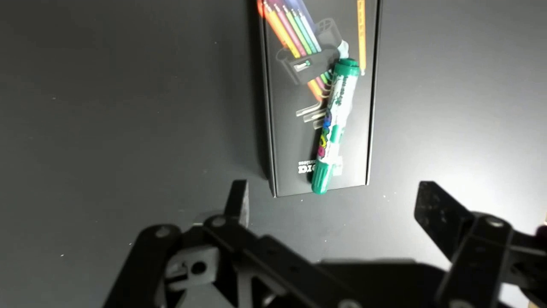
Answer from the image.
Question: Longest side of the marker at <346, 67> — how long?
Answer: Approx. 11.9 centimetres

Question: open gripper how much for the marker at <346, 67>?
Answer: Approx. 1.8 centimetres

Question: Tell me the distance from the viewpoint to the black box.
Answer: Approx. 24.5 centimetres

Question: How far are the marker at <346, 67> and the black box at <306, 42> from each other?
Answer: Approx. 3.7 centimetres

